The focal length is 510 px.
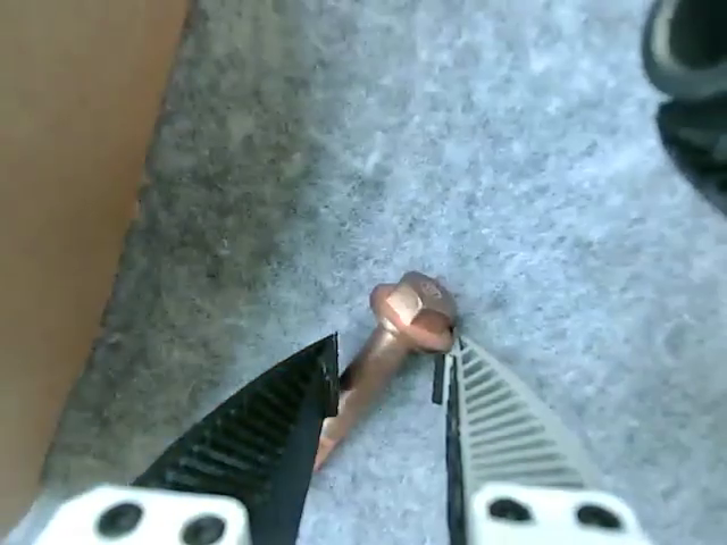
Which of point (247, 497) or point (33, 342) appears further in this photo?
point (33, 342)

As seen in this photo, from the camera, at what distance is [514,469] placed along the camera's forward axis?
83 millimetres

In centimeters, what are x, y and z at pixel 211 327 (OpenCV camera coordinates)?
(-3.7, 1.4, 12.7)

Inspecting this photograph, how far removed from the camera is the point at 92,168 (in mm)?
96

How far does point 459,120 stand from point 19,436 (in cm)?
12.1

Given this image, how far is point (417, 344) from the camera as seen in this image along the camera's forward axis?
111 millimetres

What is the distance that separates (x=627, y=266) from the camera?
0.362 ft

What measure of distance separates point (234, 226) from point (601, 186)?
0.080 metres

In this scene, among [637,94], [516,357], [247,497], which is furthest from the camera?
[516,357]

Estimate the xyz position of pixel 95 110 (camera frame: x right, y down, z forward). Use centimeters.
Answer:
(-4.6, -2.8, 9.0)

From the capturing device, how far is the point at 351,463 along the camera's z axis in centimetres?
13.5

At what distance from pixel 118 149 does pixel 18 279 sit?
0.031 meters

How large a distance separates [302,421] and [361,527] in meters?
0.058

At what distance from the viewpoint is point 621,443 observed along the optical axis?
0.408 ft

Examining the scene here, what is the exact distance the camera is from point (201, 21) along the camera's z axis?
0.104m

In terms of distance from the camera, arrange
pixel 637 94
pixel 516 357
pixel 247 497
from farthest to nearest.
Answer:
pixel 516 357
pixel 637 94
pixel 247 497

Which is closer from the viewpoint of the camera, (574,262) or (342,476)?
(574,262)

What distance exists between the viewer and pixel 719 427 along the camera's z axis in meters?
0.120

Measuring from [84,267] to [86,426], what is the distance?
0.186 feet

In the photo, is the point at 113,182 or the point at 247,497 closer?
the point at 247,497

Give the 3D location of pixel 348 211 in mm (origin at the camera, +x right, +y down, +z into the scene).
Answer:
(-3, -13, 114)

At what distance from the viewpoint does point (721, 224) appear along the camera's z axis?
105mm

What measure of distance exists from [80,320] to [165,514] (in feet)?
0.212
